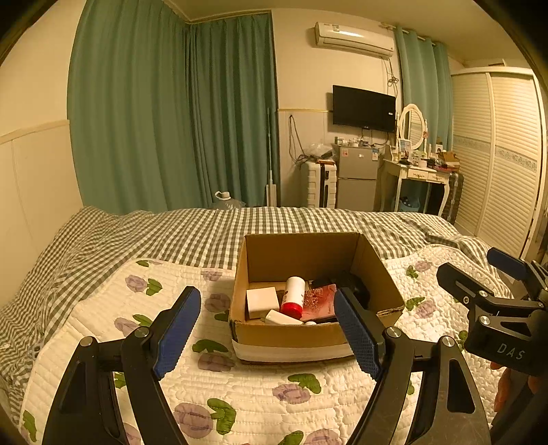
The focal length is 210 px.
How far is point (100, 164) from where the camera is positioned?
844 mm

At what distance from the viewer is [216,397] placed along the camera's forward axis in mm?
191

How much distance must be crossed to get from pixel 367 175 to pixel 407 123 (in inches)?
35.36

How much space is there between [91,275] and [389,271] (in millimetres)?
608

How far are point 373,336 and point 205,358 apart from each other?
0.26 meters

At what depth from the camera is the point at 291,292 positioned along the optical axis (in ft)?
1.12

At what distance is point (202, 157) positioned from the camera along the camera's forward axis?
7.045ft

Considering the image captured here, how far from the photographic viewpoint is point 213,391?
203mm

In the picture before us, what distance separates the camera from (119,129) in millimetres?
929

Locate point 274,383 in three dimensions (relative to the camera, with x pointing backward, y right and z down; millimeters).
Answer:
(-226, 10, 196)

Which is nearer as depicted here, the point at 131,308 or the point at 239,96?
the point at 131,308

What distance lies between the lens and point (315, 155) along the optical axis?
175.0 cm

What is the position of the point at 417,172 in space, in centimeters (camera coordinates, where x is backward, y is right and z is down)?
(-158.2, 145.8, -59.4)

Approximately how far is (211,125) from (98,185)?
1.52 metres

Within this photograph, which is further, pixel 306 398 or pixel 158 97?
pixel 158 97

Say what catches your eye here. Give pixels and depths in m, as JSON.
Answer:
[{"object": "white box", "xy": [262, 301], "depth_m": 0.334}, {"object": "red cap", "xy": [292, 310], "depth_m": 0.312}, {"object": "open cardboard box", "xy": [301, 337], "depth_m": 0.210}, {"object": "bed stand green curtains", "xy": [171, 120], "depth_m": 1.526}, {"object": "checked blanket", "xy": [192, 236], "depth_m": 0.516}, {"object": "red patterned wallet", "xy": [319, 302], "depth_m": 0.335}]

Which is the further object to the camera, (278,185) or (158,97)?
(278,185)

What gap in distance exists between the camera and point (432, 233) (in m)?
0.47
